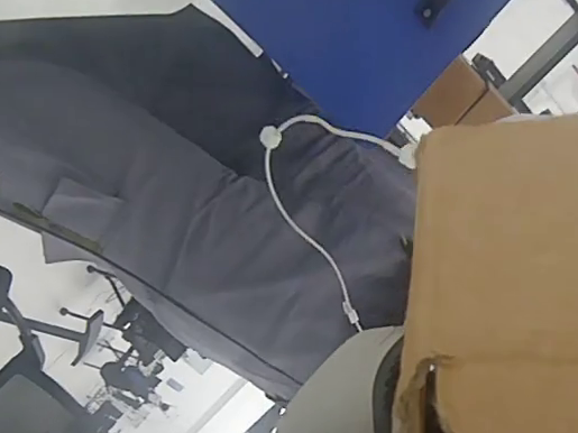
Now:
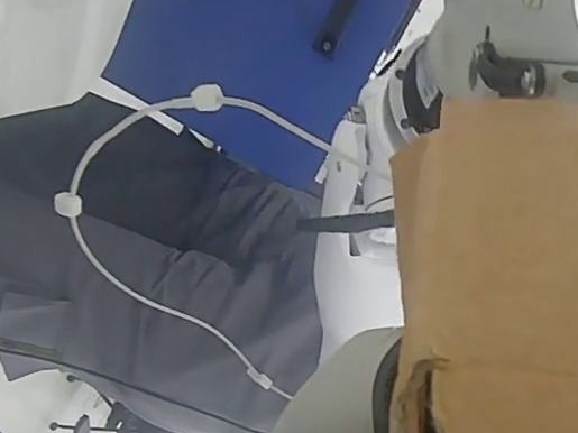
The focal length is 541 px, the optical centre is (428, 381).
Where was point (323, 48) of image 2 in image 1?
[423, 14]
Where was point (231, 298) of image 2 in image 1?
[275, 232]
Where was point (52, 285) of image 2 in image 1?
[108, 181]
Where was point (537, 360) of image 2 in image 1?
moved
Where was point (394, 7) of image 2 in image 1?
out of view
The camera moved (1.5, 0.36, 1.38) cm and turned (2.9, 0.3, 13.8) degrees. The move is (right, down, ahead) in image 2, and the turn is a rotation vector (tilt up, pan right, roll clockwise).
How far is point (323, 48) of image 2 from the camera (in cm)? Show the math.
In image 1: (423, 14)
Lens distortion: too large to triangulate
Depth: about 52.6 cm
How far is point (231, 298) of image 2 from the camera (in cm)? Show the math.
In image 1: (275, 232)
Lens distortion: small
With the camera's turn undone = (275, 232) rotated by (-2.9, -0.3, -13.8) degrees = (246, 301)
Shift in x = 246 - 231 = 15 px
Pixels from centre = 246 - 428 = -182 px
Depth = (focal length * move right - pixels from centre * move ahead) / shift = (541 * 1.5 - (-182) * 1.38) / 15 = (811.5 - (-251.16)) / 15 = 1062.66 / 15 = 70.8 cm
